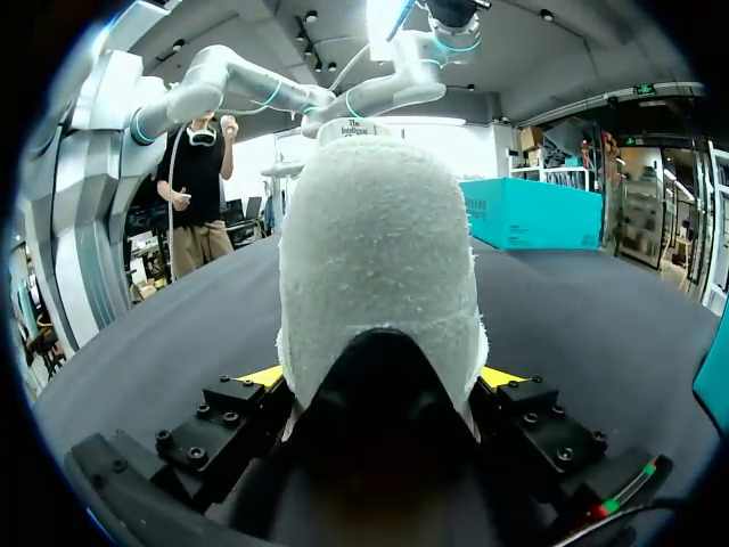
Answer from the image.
pixel (374, 364) depth from viewpoint (centimetres)	6
pixel (185, 255)/pixel (407, 192) closer to camera	pixel (407, 192)
farthest of pixel (293, 384) and pixel (512, 359)	pixel (512, 359)
depth to pixel (237, 262) (centimetres)	46
distance camera to pixel (352, 176) (centimetres)	6
